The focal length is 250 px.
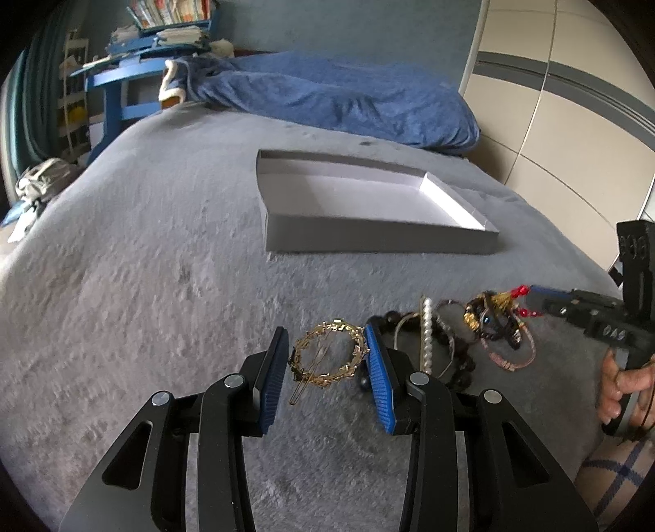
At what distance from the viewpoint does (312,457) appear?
0.096m

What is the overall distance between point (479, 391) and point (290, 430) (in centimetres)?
12.7

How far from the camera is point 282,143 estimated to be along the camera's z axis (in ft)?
1.577

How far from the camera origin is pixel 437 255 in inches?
10.18

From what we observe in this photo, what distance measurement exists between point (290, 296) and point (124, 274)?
136 millimetres

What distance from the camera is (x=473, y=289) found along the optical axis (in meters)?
0.227

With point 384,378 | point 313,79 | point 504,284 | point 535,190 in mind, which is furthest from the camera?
point 535,190

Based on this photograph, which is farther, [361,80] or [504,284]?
[361,80]

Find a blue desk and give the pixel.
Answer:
(118,82)

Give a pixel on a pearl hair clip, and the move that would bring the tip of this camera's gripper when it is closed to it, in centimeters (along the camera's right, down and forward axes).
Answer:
(425, 339), offset (6.4, 1.0, 2.3)

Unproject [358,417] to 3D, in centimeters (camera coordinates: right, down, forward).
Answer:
(1.7, 7.8, 11.7)

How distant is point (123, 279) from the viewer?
146mm

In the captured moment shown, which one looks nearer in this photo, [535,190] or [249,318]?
[249,318]

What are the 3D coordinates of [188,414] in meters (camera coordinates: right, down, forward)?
(-0.044, 0.046, 0.062)

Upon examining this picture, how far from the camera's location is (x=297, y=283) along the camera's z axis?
0.609 ft

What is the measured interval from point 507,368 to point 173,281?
26.4 centimetres

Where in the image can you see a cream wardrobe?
[572, 122]

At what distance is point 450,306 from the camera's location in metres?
0.200

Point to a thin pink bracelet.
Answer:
(515,361)

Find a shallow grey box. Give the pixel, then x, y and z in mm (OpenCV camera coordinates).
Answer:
(368,241), at (36, -26, 221)

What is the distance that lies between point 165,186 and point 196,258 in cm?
15.7

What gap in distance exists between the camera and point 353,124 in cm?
87.1

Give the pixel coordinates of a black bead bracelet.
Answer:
[462,368]
